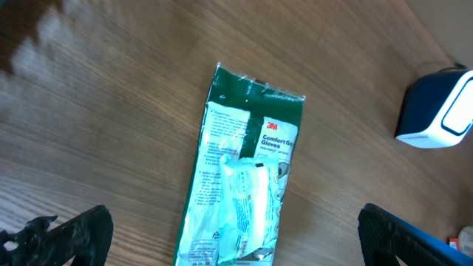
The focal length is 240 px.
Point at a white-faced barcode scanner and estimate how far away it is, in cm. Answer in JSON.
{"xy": [436, 117], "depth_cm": 35.5}
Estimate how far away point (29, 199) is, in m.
0.218
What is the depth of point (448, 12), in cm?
46.5
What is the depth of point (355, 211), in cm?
38.4
